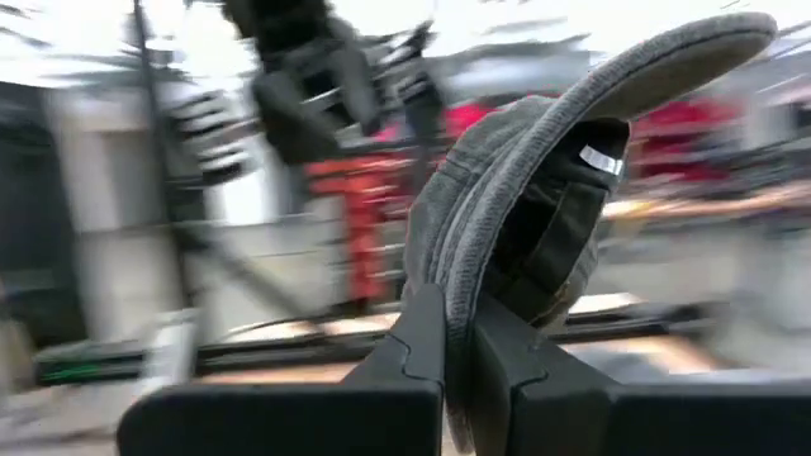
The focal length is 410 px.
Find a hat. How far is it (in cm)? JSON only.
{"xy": [534, 196], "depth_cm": 11.6}
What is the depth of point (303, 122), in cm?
26.7
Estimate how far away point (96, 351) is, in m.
0.667
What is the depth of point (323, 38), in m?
0.281
